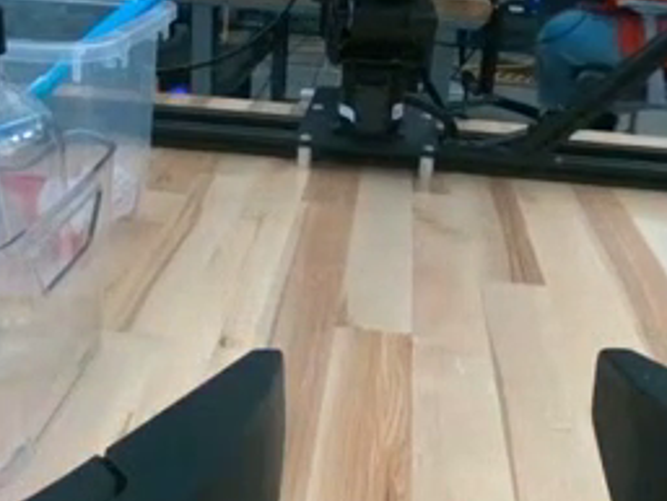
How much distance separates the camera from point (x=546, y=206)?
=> 68.2 cm
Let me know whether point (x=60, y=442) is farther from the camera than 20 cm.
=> yep
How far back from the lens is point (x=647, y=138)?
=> 80.6 cm
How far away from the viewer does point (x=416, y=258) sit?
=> 57.4 cm
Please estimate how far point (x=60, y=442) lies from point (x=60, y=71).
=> 17.8 cm
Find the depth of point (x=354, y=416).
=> 40.1 cm
